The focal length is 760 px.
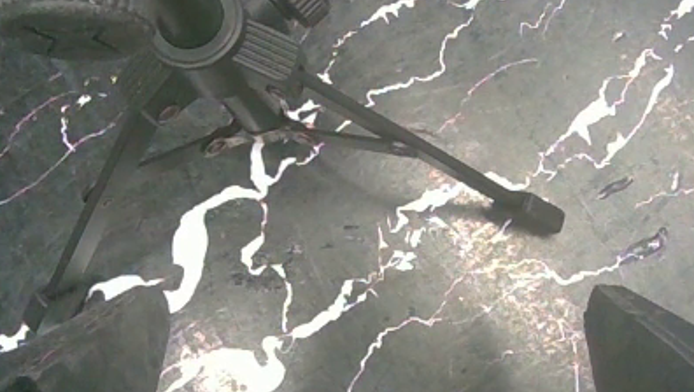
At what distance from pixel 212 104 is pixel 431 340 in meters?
0.109

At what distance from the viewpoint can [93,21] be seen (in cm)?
10.2

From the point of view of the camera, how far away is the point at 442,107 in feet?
0.839

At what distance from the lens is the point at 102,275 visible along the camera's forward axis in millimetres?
256

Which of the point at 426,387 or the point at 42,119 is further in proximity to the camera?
the point at 42,119

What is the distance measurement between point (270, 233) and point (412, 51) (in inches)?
3.08

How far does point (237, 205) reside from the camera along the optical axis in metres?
0.256

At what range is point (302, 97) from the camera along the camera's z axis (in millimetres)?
261

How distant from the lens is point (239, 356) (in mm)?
247

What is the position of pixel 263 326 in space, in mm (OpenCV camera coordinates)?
(-27, 42, 248)

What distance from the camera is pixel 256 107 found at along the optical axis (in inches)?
8.64

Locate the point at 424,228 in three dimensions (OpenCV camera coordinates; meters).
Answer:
(0.026, 0.011, 0.249)

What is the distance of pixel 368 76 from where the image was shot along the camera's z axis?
10.22 inches

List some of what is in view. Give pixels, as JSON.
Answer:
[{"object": "small black tripod stand", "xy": [167, 21]}]

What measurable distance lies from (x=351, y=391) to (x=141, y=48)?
15.8 cm

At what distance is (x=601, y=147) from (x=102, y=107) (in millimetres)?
170

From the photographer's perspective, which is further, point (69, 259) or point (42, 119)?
point (42, 119)
